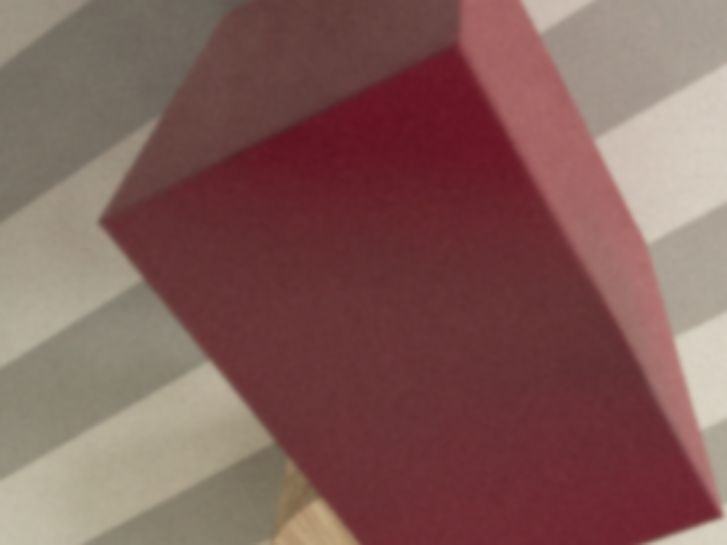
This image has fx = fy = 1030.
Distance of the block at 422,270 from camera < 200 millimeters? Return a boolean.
true
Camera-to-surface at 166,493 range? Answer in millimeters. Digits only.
204
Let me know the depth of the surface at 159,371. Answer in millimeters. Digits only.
188
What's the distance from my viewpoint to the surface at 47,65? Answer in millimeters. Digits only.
157
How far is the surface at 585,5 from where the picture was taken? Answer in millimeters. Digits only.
144
